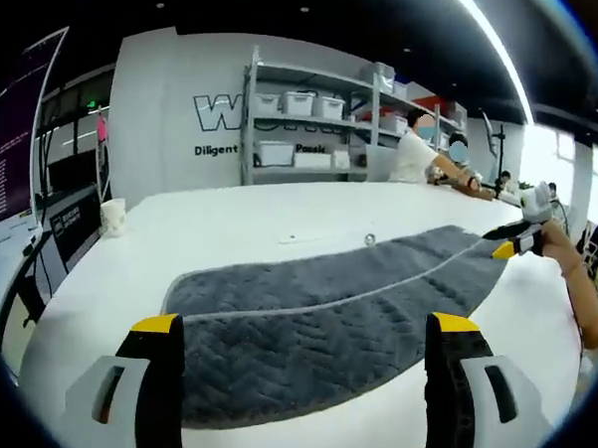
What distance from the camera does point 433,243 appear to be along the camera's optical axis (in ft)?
1.287

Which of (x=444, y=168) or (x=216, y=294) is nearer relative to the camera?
(x=216, y=294)

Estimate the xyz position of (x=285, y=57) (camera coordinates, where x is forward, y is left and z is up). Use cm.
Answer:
(211.5, 19.2, 217.3)

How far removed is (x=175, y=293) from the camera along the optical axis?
0.226 metres

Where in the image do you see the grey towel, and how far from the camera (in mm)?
(318, 315), 216 mm

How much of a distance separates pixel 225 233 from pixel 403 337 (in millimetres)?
374

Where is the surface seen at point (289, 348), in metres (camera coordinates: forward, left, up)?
(0.171, 0.010, -0.114)

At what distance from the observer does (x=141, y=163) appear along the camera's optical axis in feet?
5.978

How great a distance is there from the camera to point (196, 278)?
26.2 cm

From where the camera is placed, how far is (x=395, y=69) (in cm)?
267.5

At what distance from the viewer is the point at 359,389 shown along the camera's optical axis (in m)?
0.126

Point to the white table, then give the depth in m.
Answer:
[229,230], 0.439 m

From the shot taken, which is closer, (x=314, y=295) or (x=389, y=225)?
(x=314, y=295)

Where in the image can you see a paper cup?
[110,216]

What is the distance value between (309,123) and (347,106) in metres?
0.775

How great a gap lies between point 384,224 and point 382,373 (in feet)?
1.373

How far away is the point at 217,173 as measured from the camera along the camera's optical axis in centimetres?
237.2

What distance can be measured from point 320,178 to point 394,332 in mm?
2718

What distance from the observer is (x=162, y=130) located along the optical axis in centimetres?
181.7

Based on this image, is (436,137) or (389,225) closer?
(389,225)
